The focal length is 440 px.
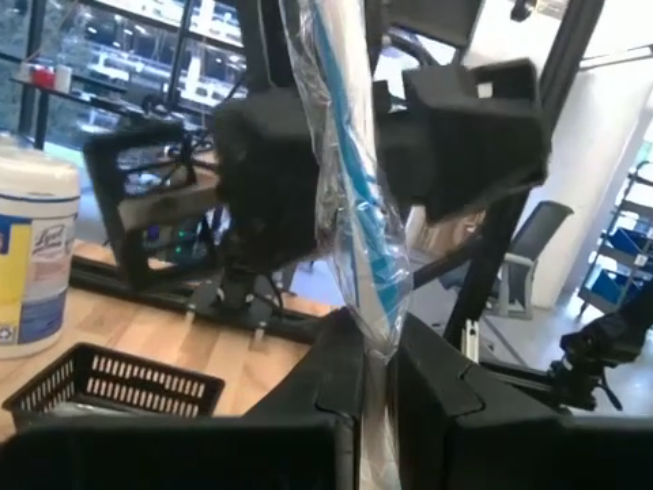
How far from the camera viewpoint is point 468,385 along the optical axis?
0.214 ft

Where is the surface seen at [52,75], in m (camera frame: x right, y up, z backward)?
(-2.299, 1.421, -3.729)

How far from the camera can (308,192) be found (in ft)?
0.514

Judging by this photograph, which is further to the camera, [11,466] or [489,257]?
[489,257]

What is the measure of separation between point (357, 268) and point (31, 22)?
4.886 metres

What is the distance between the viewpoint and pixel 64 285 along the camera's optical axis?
0.517 metres

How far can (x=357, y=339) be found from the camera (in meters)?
0.085

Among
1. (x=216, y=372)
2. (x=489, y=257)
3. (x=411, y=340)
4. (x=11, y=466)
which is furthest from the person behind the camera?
(x=489, y=257)

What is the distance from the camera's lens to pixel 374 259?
0.089m

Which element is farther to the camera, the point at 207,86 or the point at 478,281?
the point at 207,86

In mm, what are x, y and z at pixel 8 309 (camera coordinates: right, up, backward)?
(-332, -68, -464)

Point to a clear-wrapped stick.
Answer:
(354, 204)

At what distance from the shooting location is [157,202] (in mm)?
166

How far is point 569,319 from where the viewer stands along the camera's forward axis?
411.9 centimetres

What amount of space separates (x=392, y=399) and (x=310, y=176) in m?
0.090

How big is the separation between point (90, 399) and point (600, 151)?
471.7 cm

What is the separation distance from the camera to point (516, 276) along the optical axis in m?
2.560

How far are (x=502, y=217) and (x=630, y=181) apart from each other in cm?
462.2
